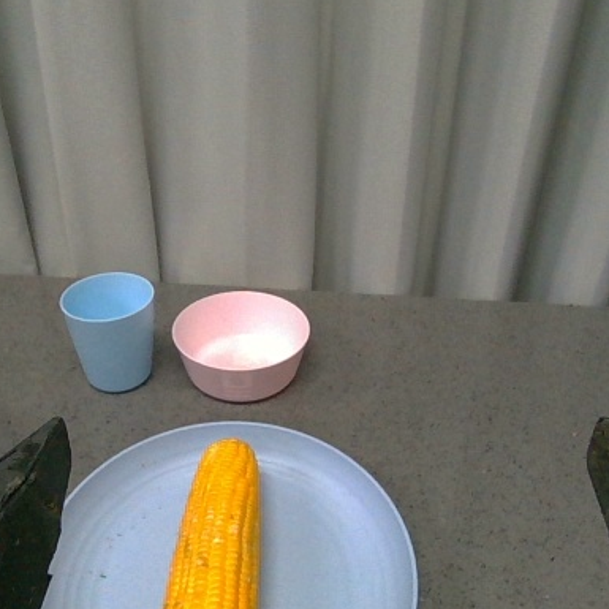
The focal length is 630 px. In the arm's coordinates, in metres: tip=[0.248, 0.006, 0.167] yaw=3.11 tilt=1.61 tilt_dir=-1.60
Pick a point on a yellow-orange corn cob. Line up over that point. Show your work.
Yellow-orange corn cob: at (209, 608)
Where the gripper would land: below the picture
Error right in the picture ~ -0.042 m
Error up in the picture ~ 0.130 m
Picture right, in the arm's axes = (cos(yaw), sin(yaw)) = (cos(3.11), sin(3.11)) = (-1.000, 0.032)
Picture up, in the arm's axes = (-sin(yaw), cos(yaw)) = (-0.032, -1.000)
Move = error right * picture right + error up * picture up = -0.042 * (-1.000, 0.032) + 0.130 * (-0.032, -1.000) = (0.038, -0.131) m
Goal = tip + move = (0.248, 0.006) + (0.038, -0.131) = (0.286, -0.125) m
Distance to move = sqrt(0.038**2 + (-0.131)**2) = 0.136 m
Lined up already (within 0.02 m)? 0.136 >= 0.02, so no
